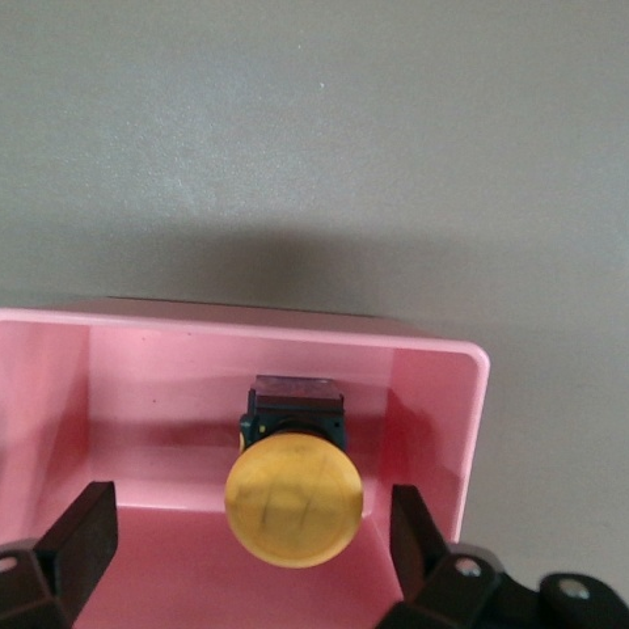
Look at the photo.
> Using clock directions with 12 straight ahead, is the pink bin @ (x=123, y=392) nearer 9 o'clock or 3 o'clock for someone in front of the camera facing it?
3 o'clock
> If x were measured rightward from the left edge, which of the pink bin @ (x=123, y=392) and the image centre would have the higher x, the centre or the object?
the centre
